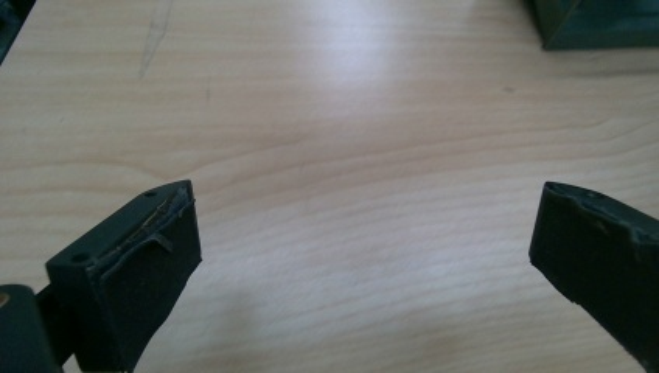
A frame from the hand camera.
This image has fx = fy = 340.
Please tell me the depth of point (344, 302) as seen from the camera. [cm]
12.2 cm from the camera.
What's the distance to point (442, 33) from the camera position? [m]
Its depth is about 0.211 m.
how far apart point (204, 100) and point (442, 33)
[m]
0.150 m
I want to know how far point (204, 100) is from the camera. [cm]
Maybe 17.0 cm.
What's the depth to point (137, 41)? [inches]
About 7.6 in from the camera.
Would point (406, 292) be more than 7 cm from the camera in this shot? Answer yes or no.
Yes.
